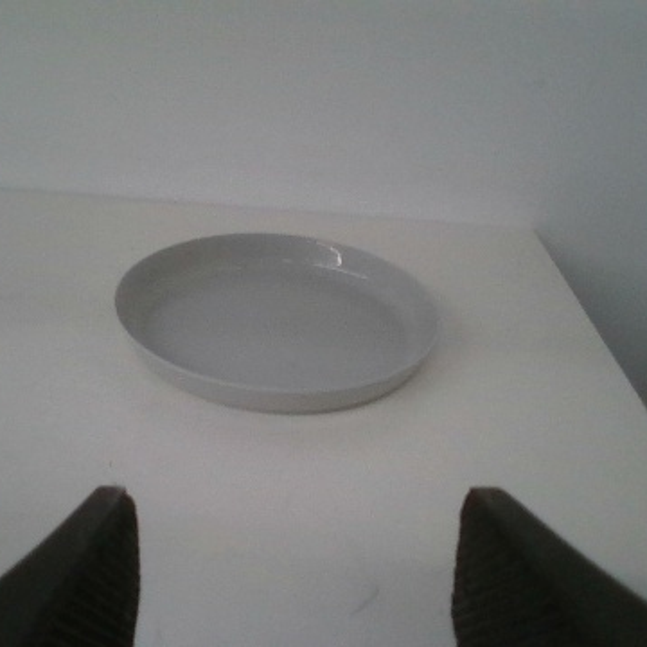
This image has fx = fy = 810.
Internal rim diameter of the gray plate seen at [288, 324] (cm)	17.9 cm
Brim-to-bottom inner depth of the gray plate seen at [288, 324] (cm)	1.6 cm
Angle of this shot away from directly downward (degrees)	60°
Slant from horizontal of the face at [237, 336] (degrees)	1°
